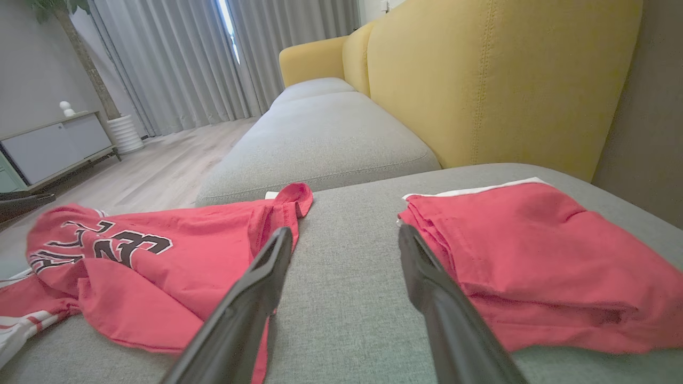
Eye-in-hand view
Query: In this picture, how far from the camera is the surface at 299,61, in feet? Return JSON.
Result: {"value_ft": 7.9}
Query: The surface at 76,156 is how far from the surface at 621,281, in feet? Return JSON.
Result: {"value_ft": 9.8}
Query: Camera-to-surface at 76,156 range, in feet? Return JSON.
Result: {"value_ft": 6.6}
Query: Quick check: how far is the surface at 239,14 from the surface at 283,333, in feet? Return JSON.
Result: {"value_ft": 12.1}
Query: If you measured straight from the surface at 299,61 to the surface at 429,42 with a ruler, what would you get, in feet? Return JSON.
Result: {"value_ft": 7.1}
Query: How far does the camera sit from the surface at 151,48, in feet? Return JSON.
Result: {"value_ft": 9.6}
